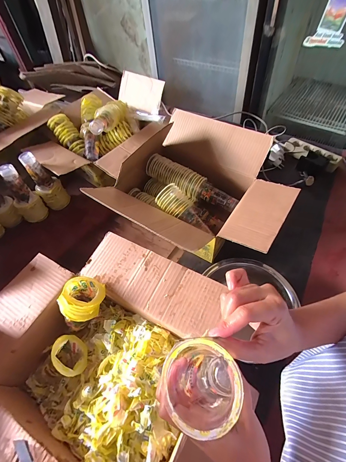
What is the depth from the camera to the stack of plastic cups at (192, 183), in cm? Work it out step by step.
Edge pixels: (148, 160), (233, 209)
Physical size across the line of sight ≈ 28.9 cm
Size in pixels = √((233 - 148)² + (209 - 160)²) = 98 px
Focal length ≈ 230 px
Distance = focal length × physical size / size in pixels = 230 × 28.9 / 98 = 67.8 cm
